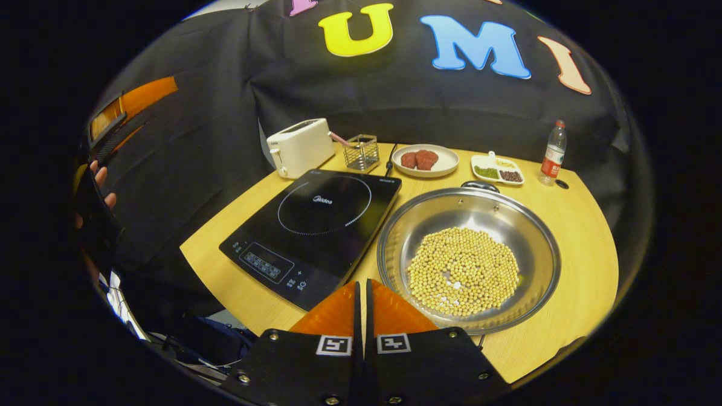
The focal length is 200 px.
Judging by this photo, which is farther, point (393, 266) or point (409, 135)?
point (409, 135)

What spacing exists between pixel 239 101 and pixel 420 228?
1041 mm

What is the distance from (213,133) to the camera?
0.70 m

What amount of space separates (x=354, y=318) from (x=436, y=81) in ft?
2.40

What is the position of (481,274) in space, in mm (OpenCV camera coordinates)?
(183, 123, 235)

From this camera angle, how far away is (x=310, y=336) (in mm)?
63

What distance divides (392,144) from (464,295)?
0.68 meters

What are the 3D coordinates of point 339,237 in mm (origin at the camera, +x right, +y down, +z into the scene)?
(-33, 61, 294)

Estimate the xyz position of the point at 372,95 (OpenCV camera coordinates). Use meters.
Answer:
(0.045, -0.470, 0.638)

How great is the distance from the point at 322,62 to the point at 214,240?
2.689 feet

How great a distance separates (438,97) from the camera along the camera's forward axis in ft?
1.78

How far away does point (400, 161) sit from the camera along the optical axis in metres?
0.58

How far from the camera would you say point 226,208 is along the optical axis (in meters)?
0.48

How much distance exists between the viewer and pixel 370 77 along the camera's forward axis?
58.4 cm

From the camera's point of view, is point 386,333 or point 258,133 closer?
point 386,333

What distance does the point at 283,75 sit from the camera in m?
0.65

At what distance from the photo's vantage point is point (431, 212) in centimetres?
32.6

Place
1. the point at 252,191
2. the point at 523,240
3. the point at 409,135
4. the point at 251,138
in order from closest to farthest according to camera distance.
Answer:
the point at 523,240
the point at 252,191
the point at 409,135
the point at 251,138

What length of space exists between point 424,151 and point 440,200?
0.32 metres

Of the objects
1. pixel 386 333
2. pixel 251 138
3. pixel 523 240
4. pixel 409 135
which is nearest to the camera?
pixel 386 333

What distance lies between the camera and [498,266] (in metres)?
0.23

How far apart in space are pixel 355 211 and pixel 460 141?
0.54 metres

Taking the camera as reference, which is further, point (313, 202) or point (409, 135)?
point (409, 135)
